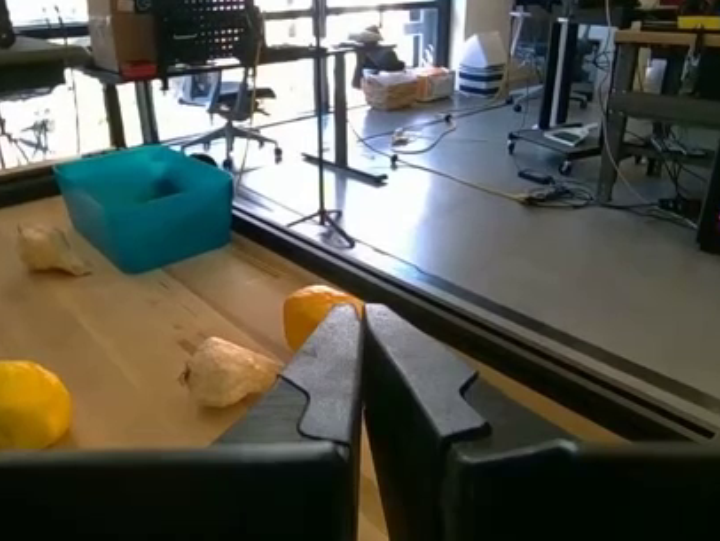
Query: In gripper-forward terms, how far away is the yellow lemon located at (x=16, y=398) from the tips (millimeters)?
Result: 153
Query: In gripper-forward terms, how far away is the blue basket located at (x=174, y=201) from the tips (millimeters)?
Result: 377
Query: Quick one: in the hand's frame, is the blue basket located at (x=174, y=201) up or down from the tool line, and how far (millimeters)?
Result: down by 96
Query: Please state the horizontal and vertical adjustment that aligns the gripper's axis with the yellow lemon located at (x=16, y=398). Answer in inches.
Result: left by 6.6, down by 5.2
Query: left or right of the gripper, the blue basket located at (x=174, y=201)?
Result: left
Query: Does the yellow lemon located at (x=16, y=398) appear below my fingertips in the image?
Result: yes
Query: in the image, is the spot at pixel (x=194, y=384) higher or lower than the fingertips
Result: lower
